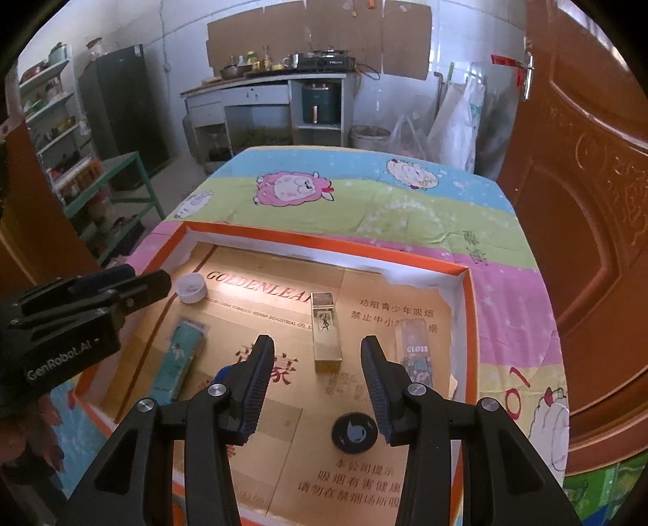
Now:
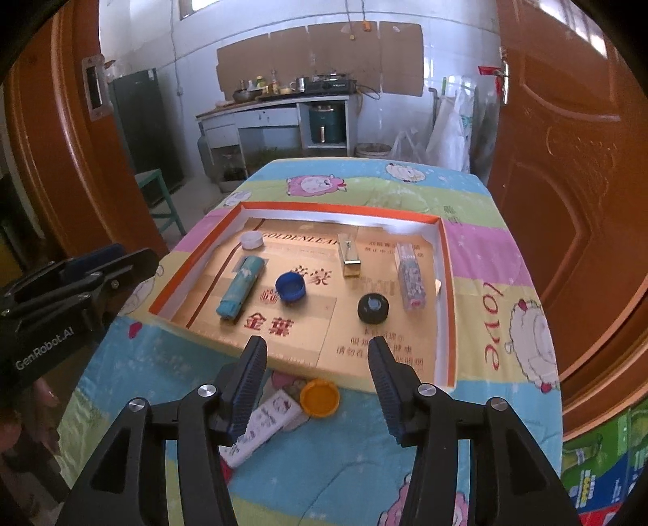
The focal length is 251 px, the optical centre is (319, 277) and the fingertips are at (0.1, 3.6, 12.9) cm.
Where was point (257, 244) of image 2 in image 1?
[198, 298]
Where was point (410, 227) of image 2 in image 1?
[421, 276]
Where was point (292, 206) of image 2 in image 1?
[252, 232]
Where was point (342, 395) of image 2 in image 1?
out of view
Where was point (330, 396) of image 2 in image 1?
out of view
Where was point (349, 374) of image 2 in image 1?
out of view
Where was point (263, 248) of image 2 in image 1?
[206, 303]
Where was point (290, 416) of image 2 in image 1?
out of view
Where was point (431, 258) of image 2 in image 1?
[447, 334]
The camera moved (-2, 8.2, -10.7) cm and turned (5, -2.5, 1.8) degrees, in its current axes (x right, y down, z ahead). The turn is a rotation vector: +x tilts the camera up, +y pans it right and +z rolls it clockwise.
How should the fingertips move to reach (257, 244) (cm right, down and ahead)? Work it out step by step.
Match in image 1: (198, 298)
Lens distortion: small
With the camera's turn undone = (198, 298) rotated by (-5, 2.5, -1.8) degrees = (211, 323)
Disparity in y = 323 − 244 = 79 px
Pixels from centre = 323 − 277 = 46 px
Depth = (focal length × move down − pixels from centre × move ahead) ÷ disparity = (251 × 8.2 − 46 × (-10.7)) ÷ 79 = (2058.2 − (-492.2)) ÷ 79 = 2550.4 ÷ 79 = 32.3 cm
Right of the camera ≈ -8.2 cm
Down from the camera ≈ -4.2 cm
Offset = (right, down, depth) − fingertips = (-8.2, -4.2, 32.3) − (0.1, 3.6, 12.9) = (-8.3, -7.8, 19.4) cm
Would closing now pinch that exact spot? no
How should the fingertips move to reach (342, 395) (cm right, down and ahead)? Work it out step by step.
Match in image 1: out of view, so can't triangulate
Depth ≈ 18.5 cm
Right of the camera ≈ 1.8 cm
Down from the camera ≈ 9.5 cm
Offset = (right, down, depth) − fingertips = (1.8, 9.5, 18.5) − (0.1, 3.6, 12.9) = (1.7, 5.9, 5.6) cm
Would closing now pinch that exact spot? no
